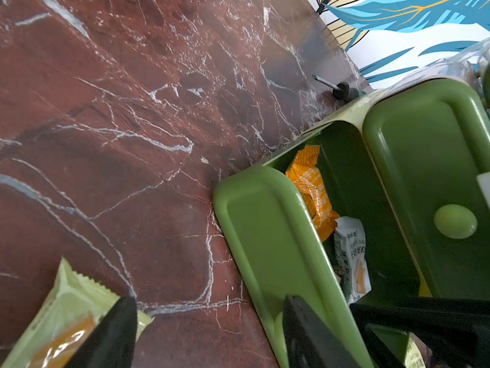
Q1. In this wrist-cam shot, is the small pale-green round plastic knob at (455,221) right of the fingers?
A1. Yes

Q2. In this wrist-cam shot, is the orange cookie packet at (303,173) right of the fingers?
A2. Yes

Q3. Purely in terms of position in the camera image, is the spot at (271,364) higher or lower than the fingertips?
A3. The spot at (271,364) is lower in the camera image.

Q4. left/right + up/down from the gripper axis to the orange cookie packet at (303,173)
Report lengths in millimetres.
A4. The sideways and vertical offset from the gripper's axis to the orange cookie packet at (303,173) is 89 mm right and 32 mm down.

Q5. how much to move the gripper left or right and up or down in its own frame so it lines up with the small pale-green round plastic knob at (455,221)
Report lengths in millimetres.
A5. The gripper should go 188 mm right and 40 mm down.

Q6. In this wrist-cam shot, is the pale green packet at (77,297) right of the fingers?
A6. No

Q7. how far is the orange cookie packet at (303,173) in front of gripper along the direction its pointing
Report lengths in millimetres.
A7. It's 150 mm.

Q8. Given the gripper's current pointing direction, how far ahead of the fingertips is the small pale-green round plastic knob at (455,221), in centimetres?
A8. Roughly 9.4 cm.

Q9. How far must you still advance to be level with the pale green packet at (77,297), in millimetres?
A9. Around 13 mm forward.

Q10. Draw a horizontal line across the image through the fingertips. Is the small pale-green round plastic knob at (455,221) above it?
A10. Yes.

